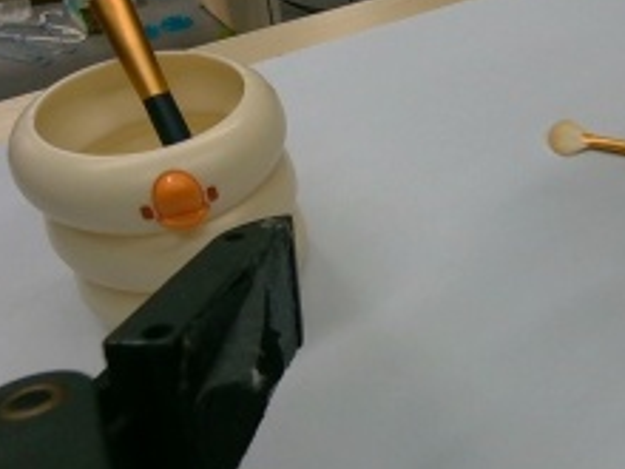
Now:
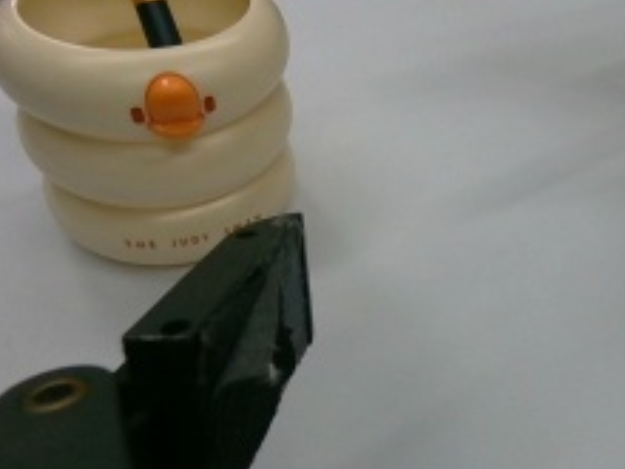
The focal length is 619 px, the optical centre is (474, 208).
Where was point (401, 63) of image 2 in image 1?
[406, 109]
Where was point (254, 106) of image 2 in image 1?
[257, 185]
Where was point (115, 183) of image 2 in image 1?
[135, 272]
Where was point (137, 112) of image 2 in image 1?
[146, 210]
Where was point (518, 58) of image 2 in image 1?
[520, 90]
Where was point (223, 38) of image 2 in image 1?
[222, 127]
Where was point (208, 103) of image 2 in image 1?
[211, 193]
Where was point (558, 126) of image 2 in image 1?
[562, 157]
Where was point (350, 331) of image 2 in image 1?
[368, 388]
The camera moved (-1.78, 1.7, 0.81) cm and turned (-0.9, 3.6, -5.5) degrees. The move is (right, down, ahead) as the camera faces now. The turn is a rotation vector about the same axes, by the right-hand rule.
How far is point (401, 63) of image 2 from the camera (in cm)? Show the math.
Same point in image 1: (406, 109)
Lens distortion: small
Corrected for the turn = (406, 109) rotated by (0.9, -3.6, 5.5) degrees = (377, 90)
Shift in y = 90 - 63 = 27 px
Pixels from centre = 90 - 208 = -118 px
Depth = (focal length * move down - pixels from centre * move ahead) / shift = (619 * 1.7 - (-118) * 0.81) / 27 = (1052.3 - (-95.58)) / 27 = 1147.88 / 27 = 42.5 cm
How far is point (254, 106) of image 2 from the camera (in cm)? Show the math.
Same point in image 1: (257, 185)
Lens distortion: small
Corrected for the turn = (257, 185) rotated by (0.9, -3.6, 5.5) degrees = (216, 151)
Shift in y = 151 - 106 = 45 px
Pixels from centre = 151 - 208 = -57 px
Depth = (focal length * move down - pixels from centre * move ahead) / shift = (619 * 1.7 - (-57) * 0.81) / 45 = (1052.3 - (-46.17)) / 45 = 1098.47 / 45 = 24.4 cm
